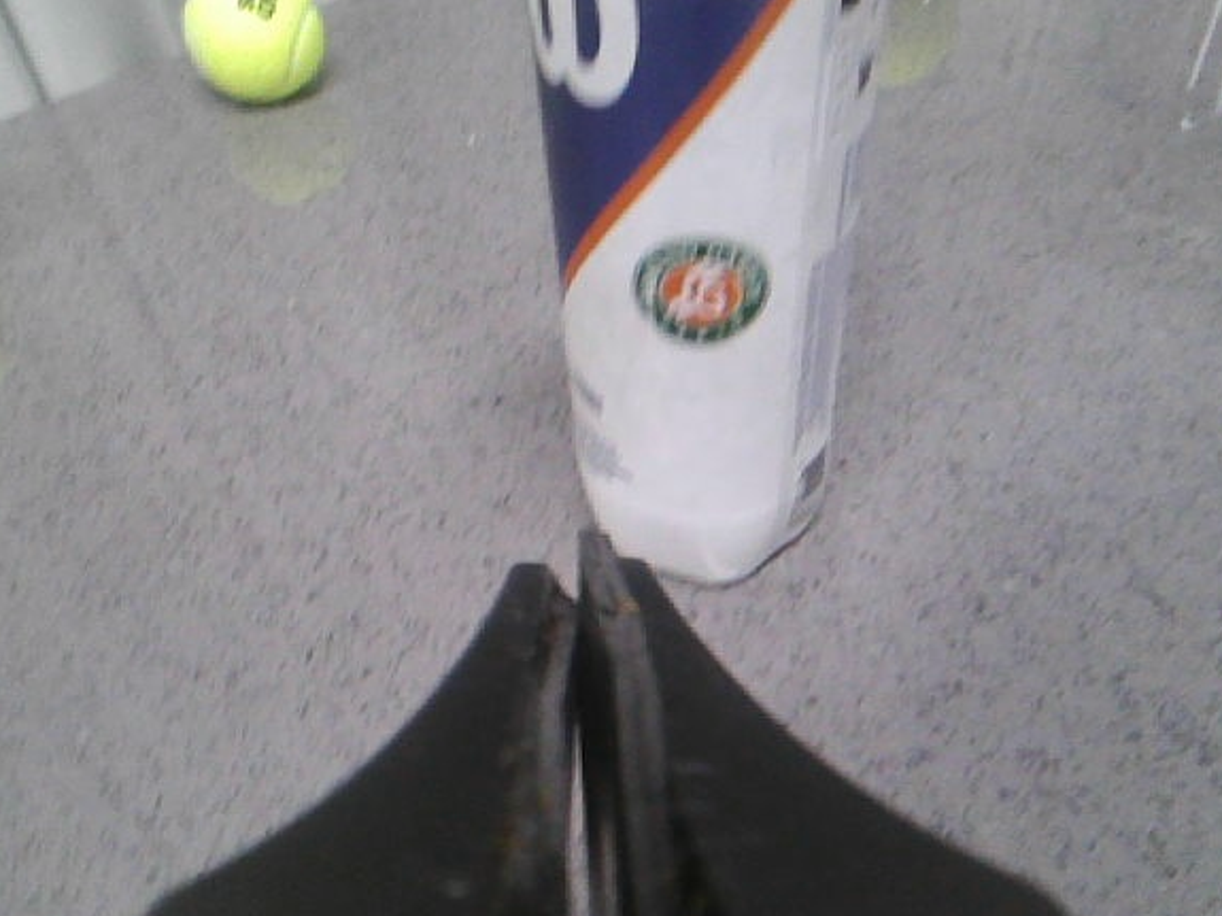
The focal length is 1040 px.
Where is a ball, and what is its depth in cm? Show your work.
Position in the image: (253, 20)
Edges: (194, 61), (313, 1)
Size in the image = √((313 - 194)² + (61 - 1)²) = 133 px
Actual size ≈ 6.6 cm
Depth = focal length × actual size / size in the image = 1040 × 6.6 / 133 = 51.6 cm
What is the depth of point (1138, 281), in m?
0.38
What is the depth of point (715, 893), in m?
0.06
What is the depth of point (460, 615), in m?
0.30
